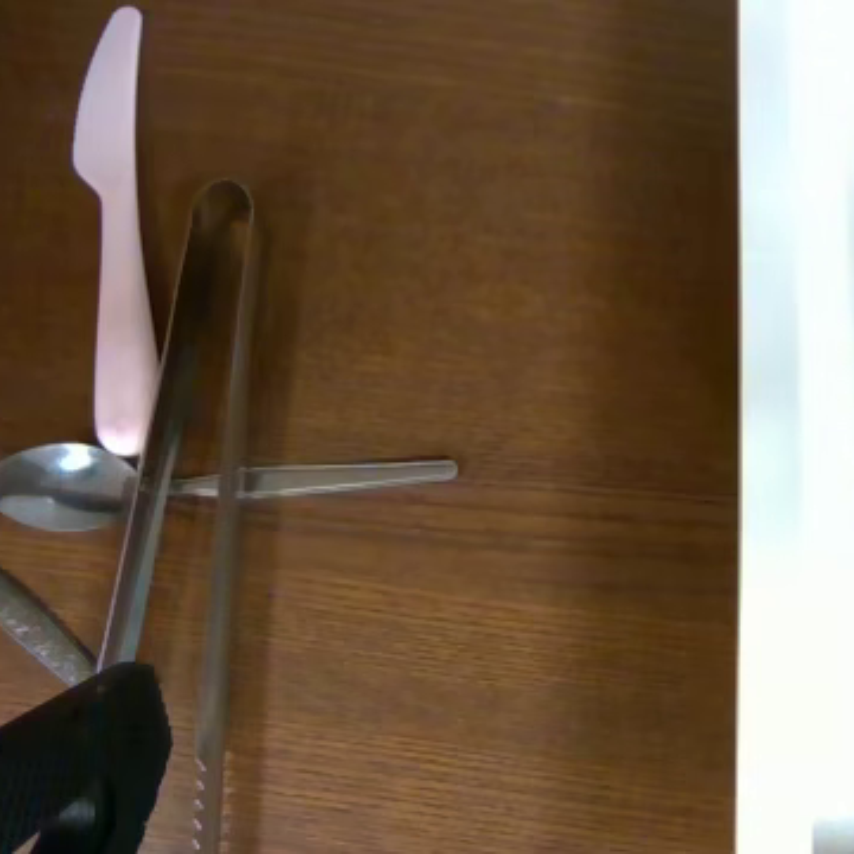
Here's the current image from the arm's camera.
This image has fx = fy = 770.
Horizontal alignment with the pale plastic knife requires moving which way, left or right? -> left
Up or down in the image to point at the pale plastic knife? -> up
